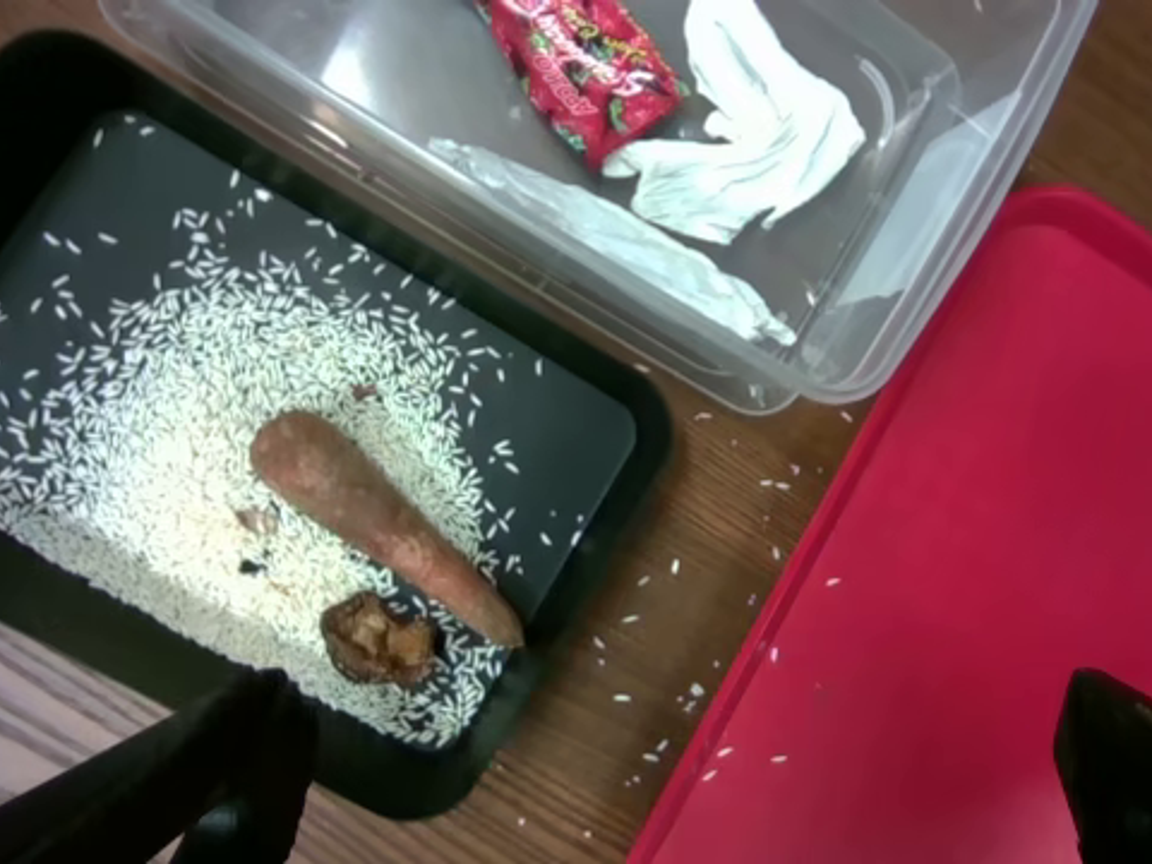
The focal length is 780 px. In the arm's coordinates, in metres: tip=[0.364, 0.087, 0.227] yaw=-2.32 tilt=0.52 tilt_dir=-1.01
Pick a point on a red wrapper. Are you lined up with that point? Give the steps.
Red wrapper: at (584, 56)
Where the gripper would land: (601, 538)
Offset right in the picture ~ -0.011 m
Offset up in the picture ~ 0.193 m
Picture right, in the arm's axes = (cos(yaw), sin(yaw)) = (cos(-2.32), sin(-2.32)) = (-0.681, -0.732)
Picture up, in the arm's axes = (-sin(yaw), cos(yaw)) = (0.732, -0.681)
Move = offset right * picture right + offset up * picture up = -0.011 * (-0.681, -0.732) + 0.193 * (0.732, -0.681) = (0.149, -0.123) m
New position = tip + move = (0.364, 0.087) + (0.149, -0.123) = (0.513, -0.036) m
Distance to move = sqrt(0.149**2 + (-0.123)**2) = 0.193 m
Lined up (within 0.02 m)? 0.193 >= 0.02, so no
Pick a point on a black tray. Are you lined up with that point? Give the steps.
Black tray: at (577, 445)
Where the gripper would land: (601, 538)
Offset right in the picture ~ -0.011 m
Offset up in the picture ~ 0.039 m
Picture right, in the arm's axes = (cos(yaw), sin(yaw)) = (cos(-2.32), sin(-2.32)) = (-0.681, -0.732)
Picture up, in the arm's axes = (-sin(yaw), cos(yaw)) = (0.732, -0.681)
Move = offset right * picture right + offset up * picture up = -0.011 * (-0.681, -0.732) + 0.039 * (0.732, -0.681) = (0.036, -0.019) m
New position = tip + move = (0.364, 0.087) + (0.036, -0.019) = (0.400, 0.068) m
Distance to move = sqrt(0.036**2 + (-0.019)**2) = 0.041 m
Lined up (within 0.02 m)? 0.041 >= 0.02, so no
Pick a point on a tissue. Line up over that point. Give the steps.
Tissue: at (742, 121)
Where the gripper would land: (601, 538)
Offset right in the picture ~ 0.055 m
Offset up in the picture ~ 0.174 m
Picture right, in the arm's axes = (cos(yaw), sin(yaw)) = (cos(-2.32), sin(-2.32)) = (-0.681, -0.732)
Picture up, in the arm's axes = (-sin(yaw), cos(yaw)) = (0.732, -0.681)
Move = offset right * picture right + offset up * picture up = 0.055 * (-0.681, -0.732) + 0.174 * (0.732, -0.681) = (0.090, -0.159) m
New position = tip + move = (0.364, 0.087) + (0.090, -0.159) = (0.454, -0.072) m
Distance to move = sqrt(0.090**2 + (-0.159)**2) = 0.183 m
Already lined up (within 0.02 m)? 0.183 >= 0.02, so no
